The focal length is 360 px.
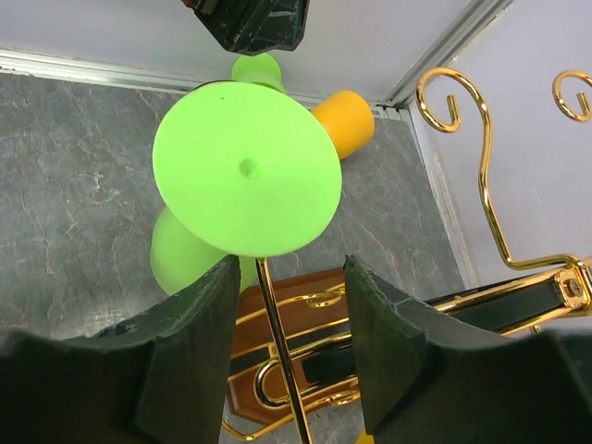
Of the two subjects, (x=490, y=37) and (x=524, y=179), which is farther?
(x=490, y=37)

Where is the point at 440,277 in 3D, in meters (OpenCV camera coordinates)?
(0.208, 0.077, 0.517)

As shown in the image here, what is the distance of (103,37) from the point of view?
1.513ft

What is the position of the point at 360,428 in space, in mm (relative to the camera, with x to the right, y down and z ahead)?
(70, 222, 388)

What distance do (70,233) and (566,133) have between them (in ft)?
1.831

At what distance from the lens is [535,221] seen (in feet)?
1.477

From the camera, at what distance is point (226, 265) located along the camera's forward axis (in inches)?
4.97

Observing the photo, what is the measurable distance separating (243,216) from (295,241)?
2.2 cm

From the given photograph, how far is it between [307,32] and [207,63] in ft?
0.500

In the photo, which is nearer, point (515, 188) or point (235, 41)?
point (235, 41)

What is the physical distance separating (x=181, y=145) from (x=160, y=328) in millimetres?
78

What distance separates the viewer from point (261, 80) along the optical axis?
0.413 metres

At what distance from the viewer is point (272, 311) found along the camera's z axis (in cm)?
13.5

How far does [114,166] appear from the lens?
39.5cm

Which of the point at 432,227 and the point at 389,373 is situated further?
the point at 432,227

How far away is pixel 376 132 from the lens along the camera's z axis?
23.01 inches

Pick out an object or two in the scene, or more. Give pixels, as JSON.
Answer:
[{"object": "green glass", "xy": [245, 177]}]

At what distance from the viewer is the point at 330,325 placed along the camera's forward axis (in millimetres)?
386
